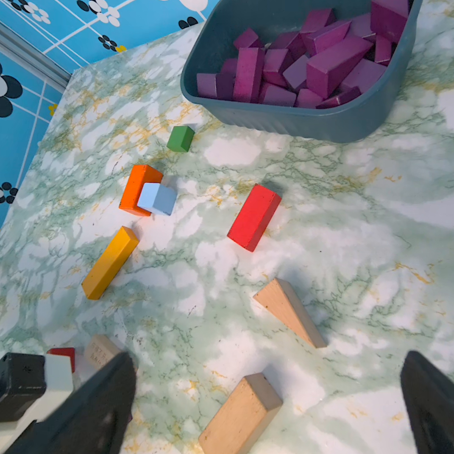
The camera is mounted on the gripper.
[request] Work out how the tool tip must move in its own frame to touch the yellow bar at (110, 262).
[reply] 7.5 in left, then 5.1 in down, then 8.9 in forward
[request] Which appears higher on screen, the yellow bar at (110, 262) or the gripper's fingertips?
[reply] the yellow bar at (110, 262)
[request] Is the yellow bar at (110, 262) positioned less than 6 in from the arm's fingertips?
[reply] no
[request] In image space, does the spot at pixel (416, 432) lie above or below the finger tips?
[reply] below
